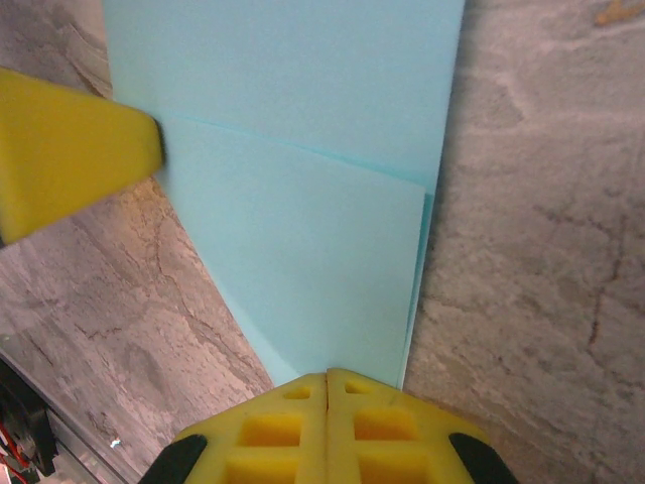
Question: What depth would a depth sensor at the camera report for point x=204, y=188 in centimeters?
Answer: 10 centimetres

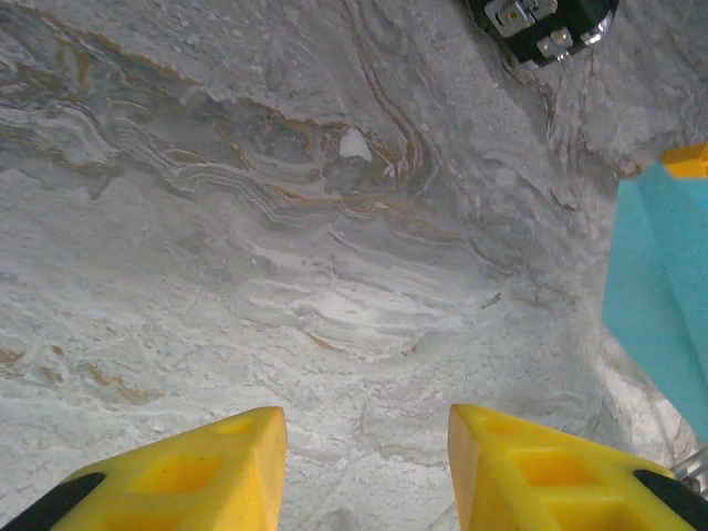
Question: What depth would a depth sensor at the camera report for point x=54, y=475 in centimeters?
Answer: 17 centimetres

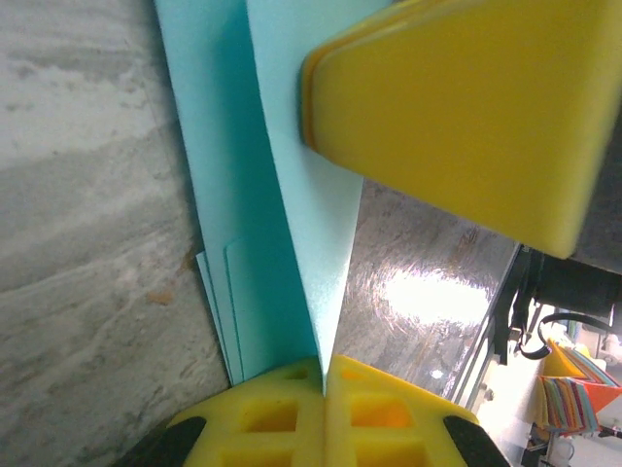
Question: What depth would a depth sensor at the camera report for point x=420, y=81 in centimeters?
Answer: 5 centimetres

